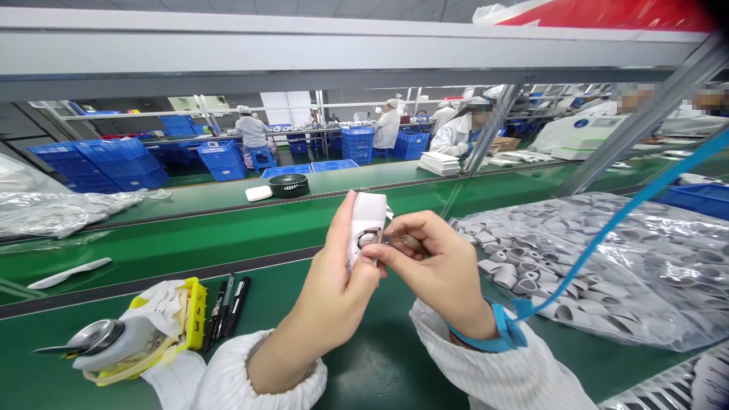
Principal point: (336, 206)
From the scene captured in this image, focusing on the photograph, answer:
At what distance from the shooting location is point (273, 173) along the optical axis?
1.71 meters

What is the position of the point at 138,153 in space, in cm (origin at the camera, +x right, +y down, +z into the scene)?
(-289.1, -101.9, 259.9)

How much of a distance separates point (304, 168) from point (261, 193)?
1.10 meters

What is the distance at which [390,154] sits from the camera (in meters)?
3.83

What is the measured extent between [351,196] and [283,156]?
18.958 ft

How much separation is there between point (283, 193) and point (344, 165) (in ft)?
4.01

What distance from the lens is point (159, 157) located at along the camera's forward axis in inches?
143.26

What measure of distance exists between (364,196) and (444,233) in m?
0.07

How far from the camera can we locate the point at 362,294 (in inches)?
4.86

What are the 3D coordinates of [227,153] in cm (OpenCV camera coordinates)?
(-170.5, -107.8, 279.8)

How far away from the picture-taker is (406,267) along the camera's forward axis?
14.3cm

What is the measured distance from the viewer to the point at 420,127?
17.337 feet

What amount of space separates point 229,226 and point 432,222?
63.4 cm

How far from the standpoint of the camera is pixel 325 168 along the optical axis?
71.44 inches

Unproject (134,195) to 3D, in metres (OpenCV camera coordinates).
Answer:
(-0.922, -0.058, 0.812)

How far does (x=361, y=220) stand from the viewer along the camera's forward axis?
15.1 cm

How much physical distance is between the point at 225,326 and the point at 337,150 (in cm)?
410.4

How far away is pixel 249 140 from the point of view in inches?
121.02

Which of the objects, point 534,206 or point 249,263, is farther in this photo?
point 534,206
